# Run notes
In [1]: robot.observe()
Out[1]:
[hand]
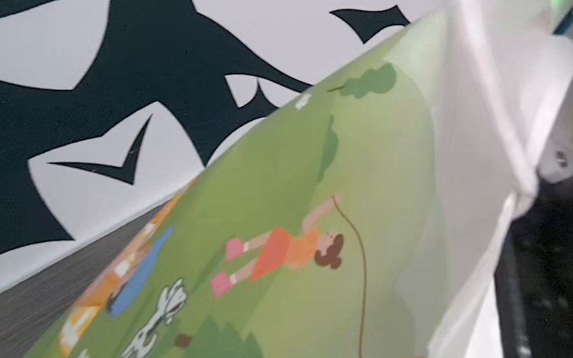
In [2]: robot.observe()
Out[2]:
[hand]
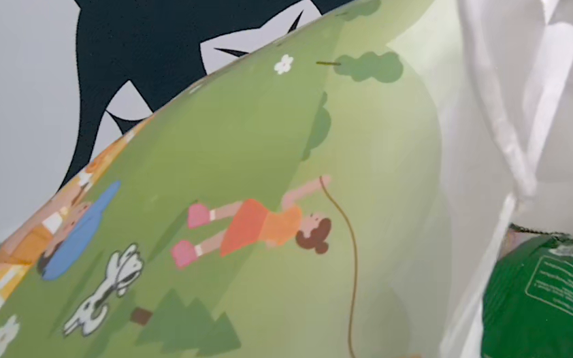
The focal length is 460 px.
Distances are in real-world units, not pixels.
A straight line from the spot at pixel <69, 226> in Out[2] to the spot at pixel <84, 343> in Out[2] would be 5.5 cm long.
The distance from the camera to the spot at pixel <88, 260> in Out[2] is 18.2 cm.
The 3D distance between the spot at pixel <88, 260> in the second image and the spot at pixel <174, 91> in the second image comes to 30.0 cm.
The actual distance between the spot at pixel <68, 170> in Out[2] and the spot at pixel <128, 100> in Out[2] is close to 8.1 cm.
